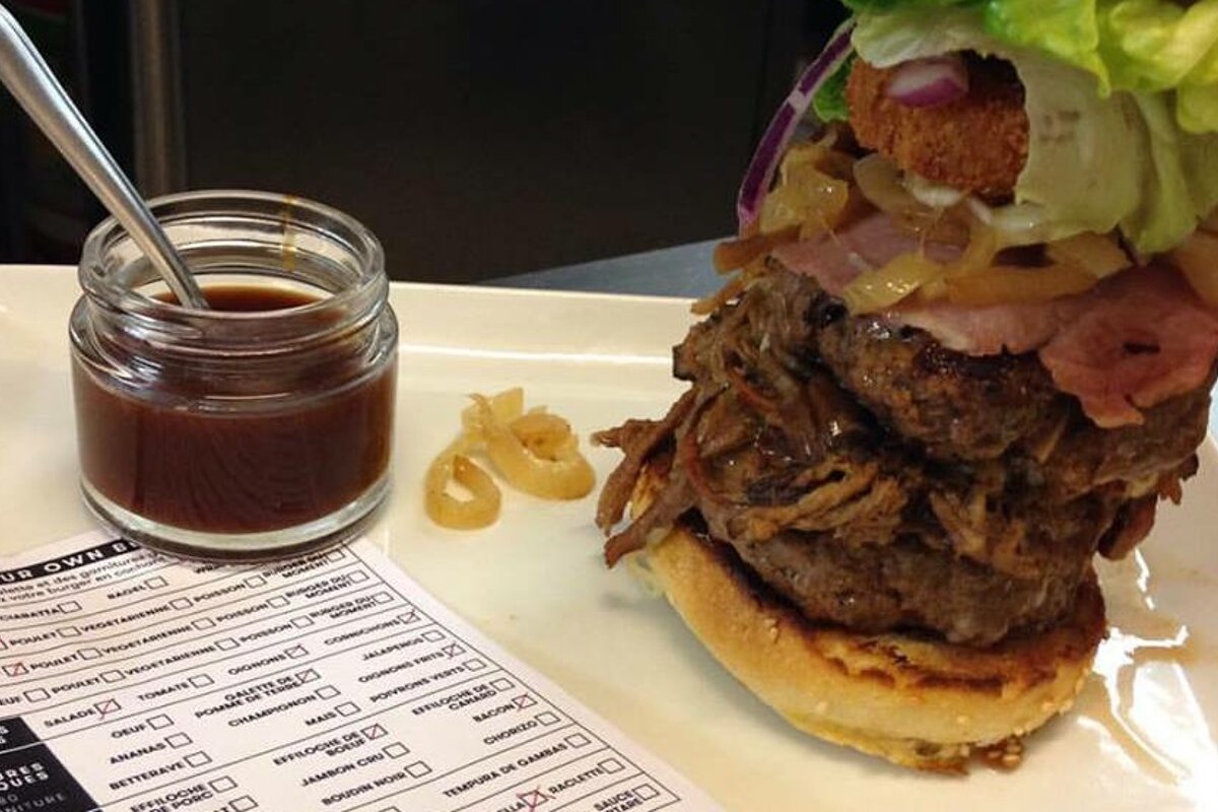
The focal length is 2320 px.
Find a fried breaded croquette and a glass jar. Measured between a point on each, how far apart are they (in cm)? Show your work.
Fried breaded croquette: pixel (948, 129), depth ≈ 47.5 cm
Glass jar: pixel (238, 378), depth ≈ 53.2 cm
Gap across the image ≈ 16.2 cm
Depth gap = 53.2 - 47.5 = 5.7 cm
Distance = √(gap across the image² + depth gap²) = √(16.2² + 5.7²) = 17.2 cm
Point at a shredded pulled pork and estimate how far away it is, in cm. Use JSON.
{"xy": [888, 468], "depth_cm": 49.1}
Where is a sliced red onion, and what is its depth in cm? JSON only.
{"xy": [787, 124], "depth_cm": 53.4}
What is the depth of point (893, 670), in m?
0.503
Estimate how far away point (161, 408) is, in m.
0.529
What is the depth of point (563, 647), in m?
0.533
